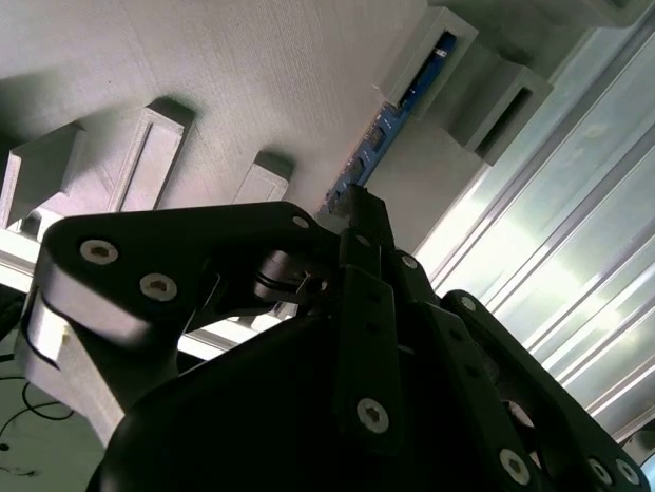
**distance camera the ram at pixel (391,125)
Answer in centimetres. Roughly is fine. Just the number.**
16

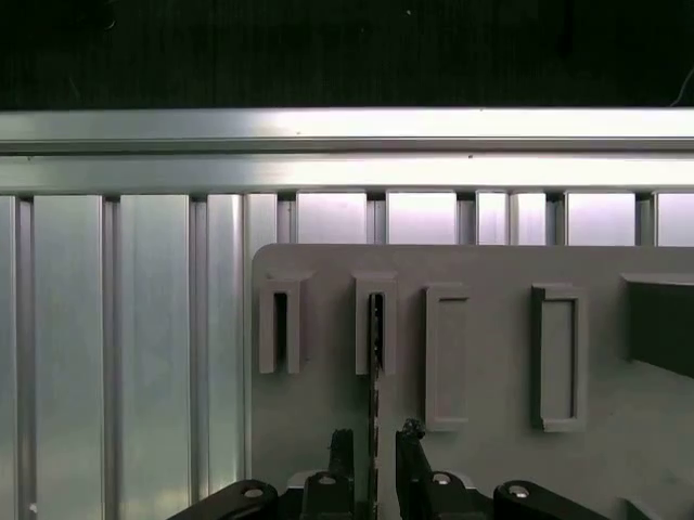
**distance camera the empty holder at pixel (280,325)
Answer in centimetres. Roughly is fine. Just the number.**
17

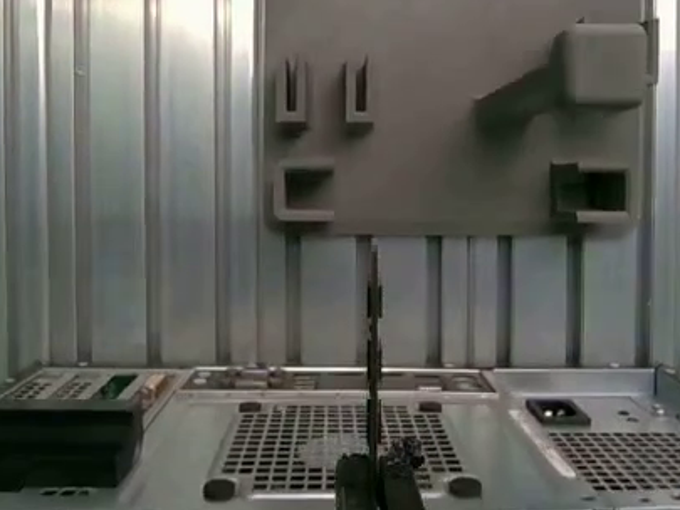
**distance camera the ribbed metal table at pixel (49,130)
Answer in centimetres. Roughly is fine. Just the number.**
37

